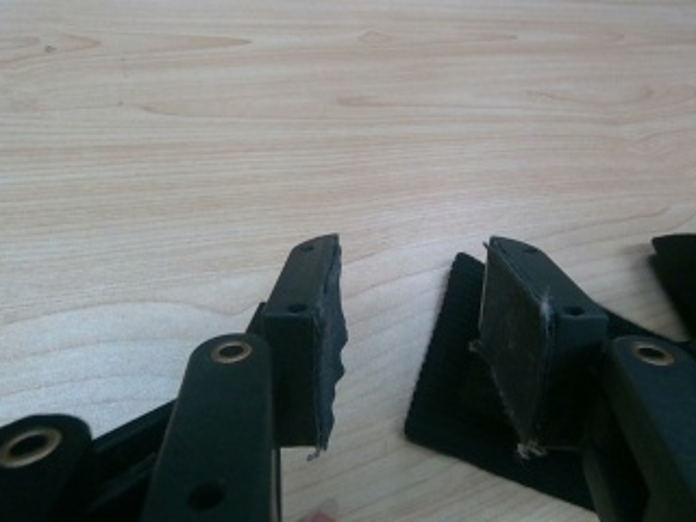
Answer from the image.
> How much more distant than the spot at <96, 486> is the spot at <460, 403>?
9.7 cm
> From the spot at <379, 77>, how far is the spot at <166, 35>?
11.2 cm
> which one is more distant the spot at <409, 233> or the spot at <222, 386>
the spot at <409, 233>
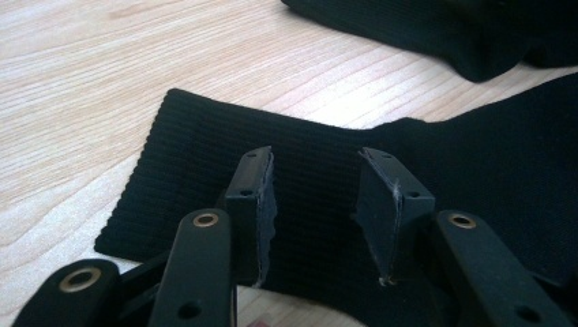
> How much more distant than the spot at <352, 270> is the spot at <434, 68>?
5.1 cm
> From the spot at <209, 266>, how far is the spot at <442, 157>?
11.6 cm
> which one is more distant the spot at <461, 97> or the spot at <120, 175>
the spot at <461, 97>
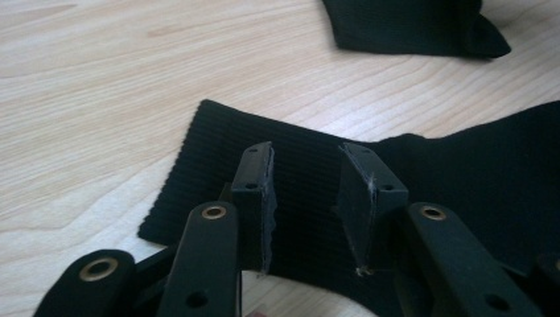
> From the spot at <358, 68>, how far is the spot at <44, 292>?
19.4 cm
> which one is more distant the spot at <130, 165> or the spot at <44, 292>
the spot at <130, 165>
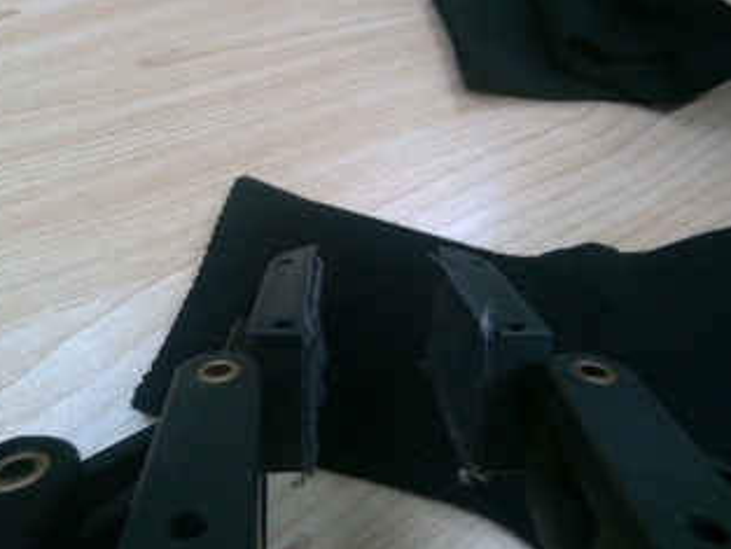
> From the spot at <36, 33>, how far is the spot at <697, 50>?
26.4 cm
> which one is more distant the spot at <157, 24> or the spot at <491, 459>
the spot at <157, 24>
